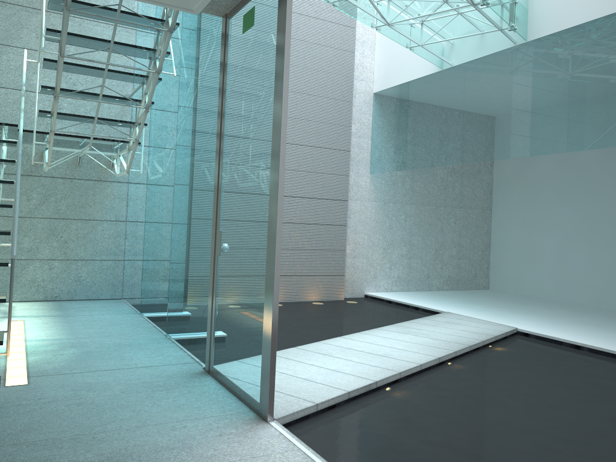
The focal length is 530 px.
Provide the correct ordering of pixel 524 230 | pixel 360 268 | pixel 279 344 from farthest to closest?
pixel 524 230 → pixel 360 268 → pixel 279 344

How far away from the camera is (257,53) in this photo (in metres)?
2.62

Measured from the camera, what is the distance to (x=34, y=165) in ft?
16.9

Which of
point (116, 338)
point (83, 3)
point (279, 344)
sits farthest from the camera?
point (279, 344)

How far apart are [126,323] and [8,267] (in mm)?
1617

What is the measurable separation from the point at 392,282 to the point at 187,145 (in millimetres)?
4330

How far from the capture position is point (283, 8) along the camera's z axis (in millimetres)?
2362

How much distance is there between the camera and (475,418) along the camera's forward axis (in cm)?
263

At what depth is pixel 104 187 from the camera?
5.45 m

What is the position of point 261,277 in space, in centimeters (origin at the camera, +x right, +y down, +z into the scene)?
(-21, 29, 244)

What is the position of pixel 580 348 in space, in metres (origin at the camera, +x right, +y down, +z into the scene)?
(2.21, 1.10, 4.33)

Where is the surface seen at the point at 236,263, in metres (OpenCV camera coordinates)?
(-0.37, 0.26, 2.73)

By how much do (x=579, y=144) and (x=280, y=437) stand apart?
3.61 m

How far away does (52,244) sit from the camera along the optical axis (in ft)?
17.1

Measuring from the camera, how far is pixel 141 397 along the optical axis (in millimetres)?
2543

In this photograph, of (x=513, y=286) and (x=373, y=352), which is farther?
(x=513, y=286)

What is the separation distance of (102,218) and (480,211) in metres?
5.36

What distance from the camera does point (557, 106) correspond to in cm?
464

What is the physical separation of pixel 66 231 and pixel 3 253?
0.58 metres

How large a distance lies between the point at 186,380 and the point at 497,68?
418cm

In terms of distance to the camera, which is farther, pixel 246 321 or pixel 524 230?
pixel 524 230

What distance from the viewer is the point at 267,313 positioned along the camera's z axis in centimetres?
234
